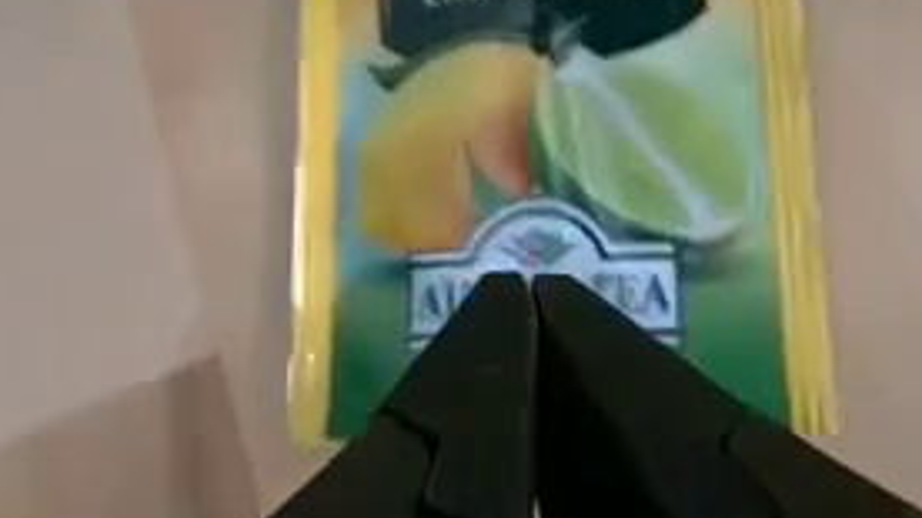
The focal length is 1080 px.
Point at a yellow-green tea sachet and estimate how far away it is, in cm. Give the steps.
Pixel: (559, 128)
Edges: (303, 136), (811, 126)
Size in pixels = √((811 − 303)² + (136 − 126)²) = 508 px
Real size ≈ 6.5 cm
Distance = focal length × real size ÷ size in pixels = 1080 × 6.5 ÷ 508 = 13.8 cm
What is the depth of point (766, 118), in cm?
12.8
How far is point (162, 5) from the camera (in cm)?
16.3
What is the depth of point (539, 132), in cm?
13.4
